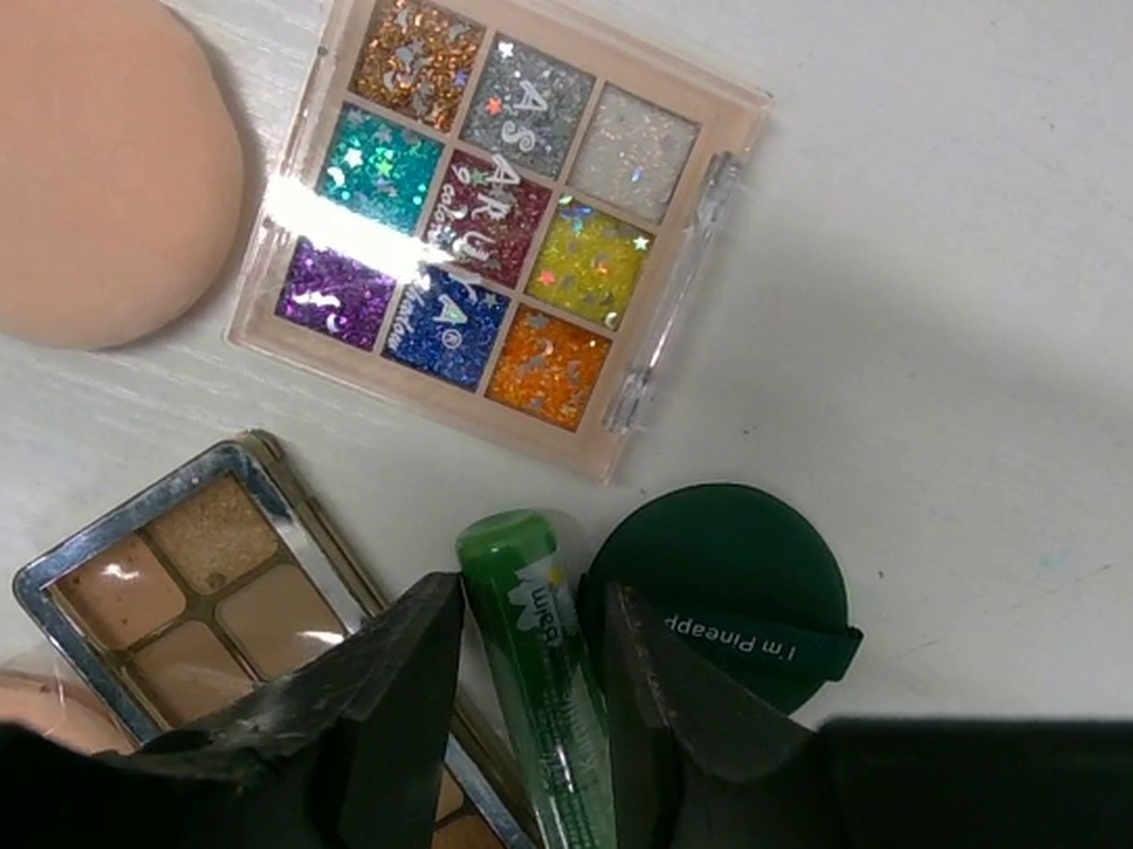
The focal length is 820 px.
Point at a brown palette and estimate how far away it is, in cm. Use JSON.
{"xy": [184, 605], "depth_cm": 15.1}
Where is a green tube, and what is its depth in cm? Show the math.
Pixel: (564, 754)
Opposite edges: (499, 705), (591, 678)
Size in pixels = √((591 − 499)² + (705 − 678)²) = 96 px
Physical size ≈ 1.8 cm
Depth = focal length × physical size / size in pixels = 820 × 1.8 / 96 = 15.4 cm
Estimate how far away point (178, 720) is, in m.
0.156
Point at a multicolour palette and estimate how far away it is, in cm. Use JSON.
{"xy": [497, 209], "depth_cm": 13.3}
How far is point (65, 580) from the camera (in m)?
0.149
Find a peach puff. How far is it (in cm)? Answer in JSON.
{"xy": [59, 167], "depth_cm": 13.2}
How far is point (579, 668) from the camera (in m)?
0.148
